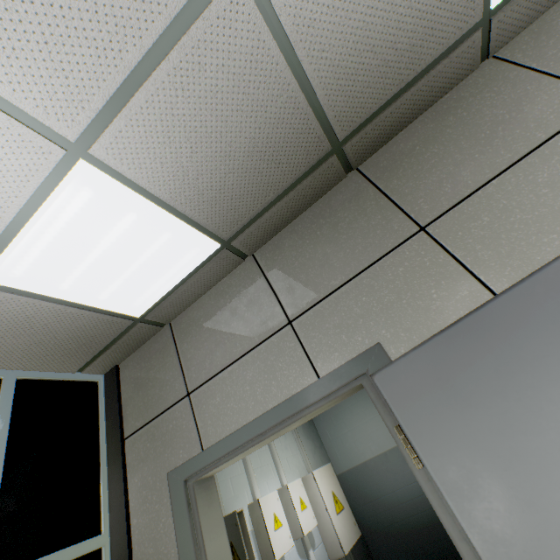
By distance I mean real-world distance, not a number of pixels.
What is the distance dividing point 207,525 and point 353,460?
372cm

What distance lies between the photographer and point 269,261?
2139 mm

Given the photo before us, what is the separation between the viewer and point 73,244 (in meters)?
1.60

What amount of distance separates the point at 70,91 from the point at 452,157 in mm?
1930

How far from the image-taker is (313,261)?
1.93 m

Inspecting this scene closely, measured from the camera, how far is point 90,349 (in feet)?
7.75

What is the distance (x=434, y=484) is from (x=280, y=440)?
333cm

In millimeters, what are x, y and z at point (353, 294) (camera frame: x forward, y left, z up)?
(1698, -448, -88)

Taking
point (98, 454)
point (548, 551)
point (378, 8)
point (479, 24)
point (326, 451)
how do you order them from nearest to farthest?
point (548, 551), point (378, 8), point (479, 24), point (98, 454), point (326, 451)

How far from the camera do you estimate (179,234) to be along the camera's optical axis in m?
1.83

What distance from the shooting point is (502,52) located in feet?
5.60

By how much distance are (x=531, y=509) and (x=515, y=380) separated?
42 centimetres

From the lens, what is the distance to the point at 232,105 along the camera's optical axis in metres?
1.37

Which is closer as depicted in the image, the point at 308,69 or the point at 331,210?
the point at 308,69

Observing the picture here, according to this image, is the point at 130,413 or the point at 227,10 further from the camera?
the point at 130,413

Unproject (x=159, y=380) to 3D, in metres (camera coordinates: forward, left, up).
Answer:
(2.34, 1.01, -0.84)

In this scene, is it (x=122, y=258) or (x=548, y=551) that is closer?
(x=548, y=551)

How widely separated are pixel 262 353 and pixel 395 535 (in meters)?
4.33

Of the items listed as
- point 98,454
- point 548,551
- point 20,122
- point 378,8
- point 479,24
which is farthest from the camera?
point 98,454

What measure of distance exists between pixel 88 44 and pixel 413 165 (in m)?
1.72

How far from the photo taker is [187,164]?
1.50 metres

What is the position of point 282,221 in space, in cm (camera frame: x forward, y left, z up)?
(210, -2, 44)

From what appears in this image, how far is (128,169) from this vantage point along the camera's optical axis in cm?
141
